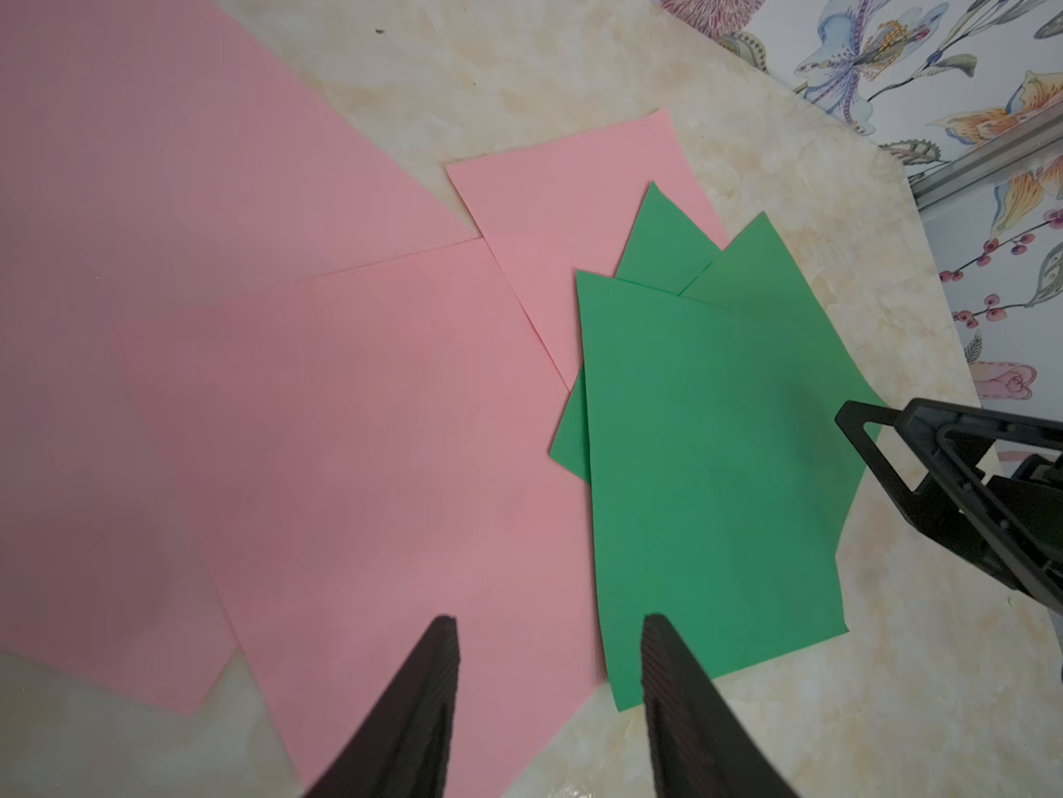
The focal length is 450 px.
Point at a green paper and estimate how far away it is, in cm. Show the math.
Pixel: (725, 463)
Opposite edges: (723, 253), (749, 665)
Size in pixels = sqrt((749 - 723)^2 + (665 - 253)^2) = 413 px
True size: about 23.7 cm
Distance from the camera = focal length * true size / size in pixels = 450 * 23.7 / 413 = 25.8 cm
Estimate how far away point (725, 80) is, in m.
0.384
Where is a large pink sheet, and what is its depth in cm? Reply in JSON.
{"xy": [353, 405], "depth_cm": 16.6}
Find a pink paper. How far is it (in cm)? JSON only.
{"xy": [552, 197], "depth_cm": 24.3}
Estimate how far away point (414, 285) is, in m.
0.190
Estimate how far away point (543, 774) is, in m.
0.168
